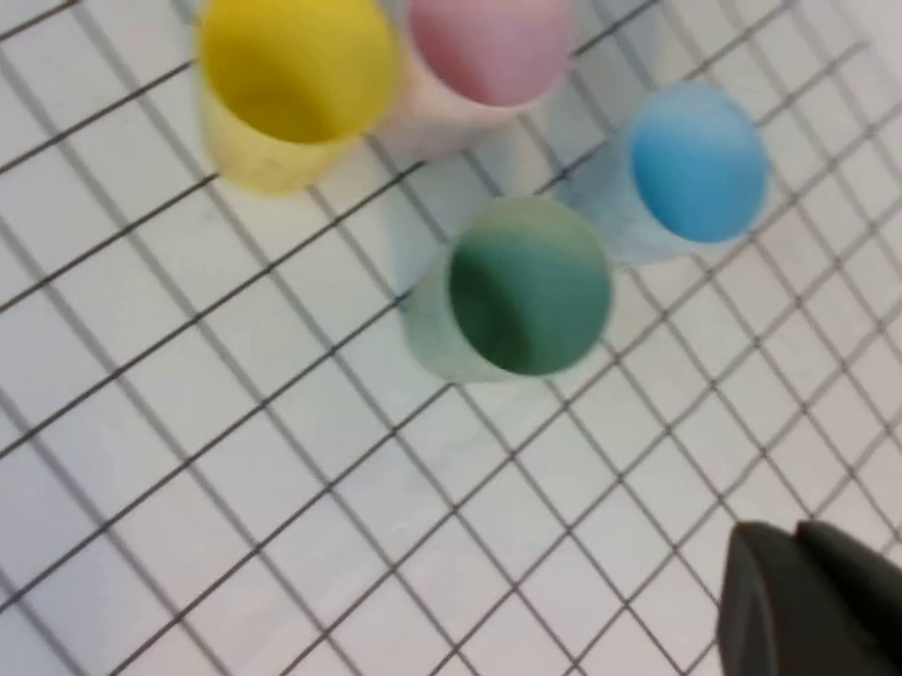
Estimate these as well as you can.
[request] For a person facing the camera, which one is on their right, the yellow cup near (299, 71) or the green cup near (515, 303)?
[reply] the yellow cup
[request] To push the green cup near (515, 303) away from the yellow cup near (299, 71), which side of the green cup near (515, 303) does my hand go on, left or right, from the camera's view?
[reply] left
